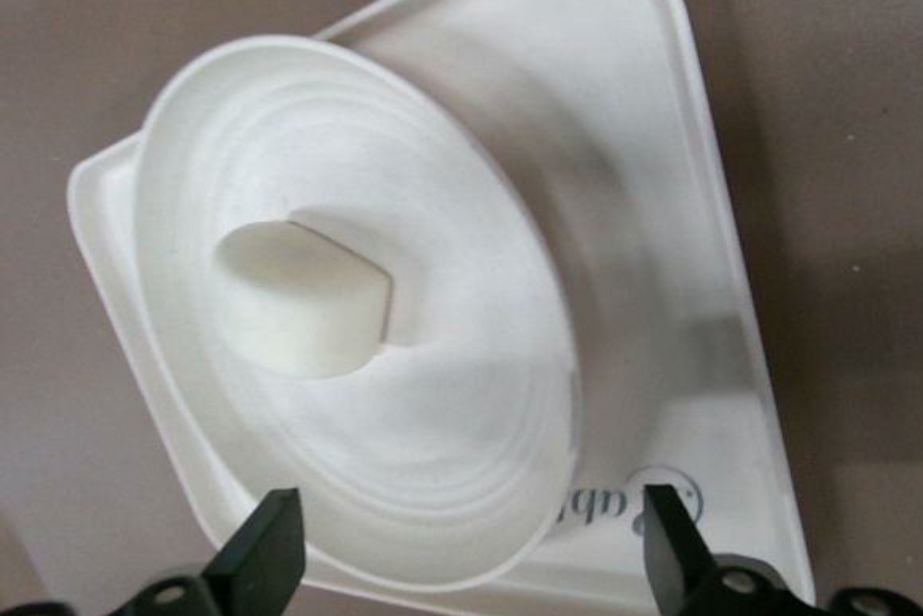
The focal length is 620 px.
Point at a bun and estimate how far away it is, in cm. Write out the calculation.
Location: (302, 297)
Opposite edges: (222, 300), (389, 300)
Size in the image = 389 − 222 = 167 px
Actual size ≈ 5.6 cm
Distance = focal length × actual size ÷ size in the image = 620 × 5.6 ÷ 167 = 20.8 cm
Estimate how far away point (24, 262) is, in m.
0.369
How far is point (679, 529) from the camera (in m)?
0.126
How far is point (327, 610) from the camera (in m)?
0.320
